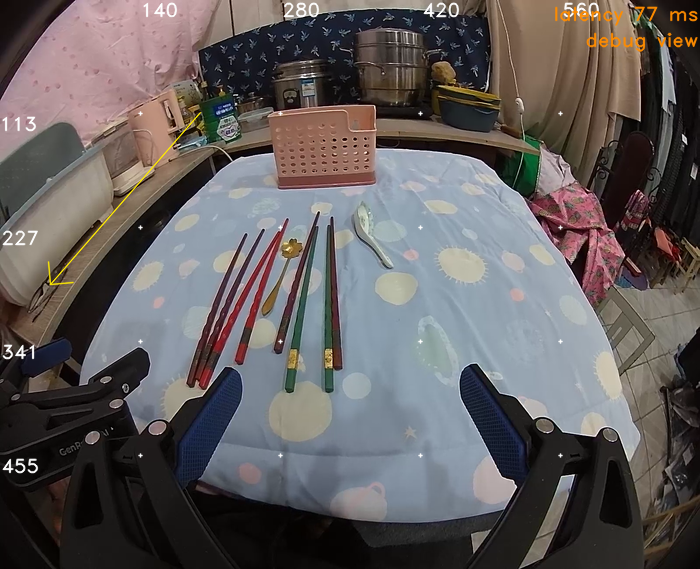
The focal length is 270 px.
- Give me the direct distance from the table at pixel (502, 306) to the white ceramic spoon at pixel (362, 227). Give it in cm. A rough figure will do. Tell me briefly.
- Around 21 centimetres.
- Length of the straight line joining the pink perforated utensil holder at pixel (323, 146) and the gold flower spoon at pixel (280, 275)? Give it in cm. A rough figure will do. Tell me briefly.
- About 25 centimetres apart.
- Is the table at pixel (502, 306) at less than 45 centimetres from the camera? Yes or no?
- Yes
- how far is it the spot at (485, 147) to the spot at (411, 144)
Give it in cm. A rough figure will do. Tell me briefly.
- The distance is about 27 centimetres.
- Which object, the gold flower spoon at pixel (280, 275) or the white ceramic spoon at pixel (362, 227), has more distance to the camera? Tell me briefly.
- I'd go with the white ceramic spoon.
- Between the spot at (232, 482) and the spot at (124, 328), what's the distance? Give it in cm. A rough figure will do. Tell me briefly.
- Somewhere around 25 centimetres.
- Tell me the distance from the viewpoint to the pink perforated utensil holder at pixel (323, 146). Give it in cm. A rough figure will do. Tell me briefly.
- I'd estimate 41 centimetres.
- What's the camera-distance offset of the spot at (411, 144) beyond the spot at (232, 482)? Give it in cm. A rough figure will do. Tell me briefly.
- Roughly 62 centimetres farther from the camera.
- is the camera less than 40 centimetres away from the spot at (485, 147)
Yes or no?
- No
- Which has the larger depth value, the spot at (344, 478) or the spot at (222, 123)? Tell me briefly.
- The spot at (222, 123), I'd say.
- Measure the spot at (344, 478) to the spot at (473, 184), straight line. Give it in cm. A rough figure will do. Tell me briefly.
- ~53 centimetres
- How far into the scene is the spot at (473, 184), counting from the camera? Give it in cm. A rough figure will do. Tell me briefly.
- It's about 48 centimetres away.
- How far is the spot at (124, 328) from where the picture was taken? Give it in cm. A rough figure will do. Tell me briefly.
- The depth is 26 centimetres.
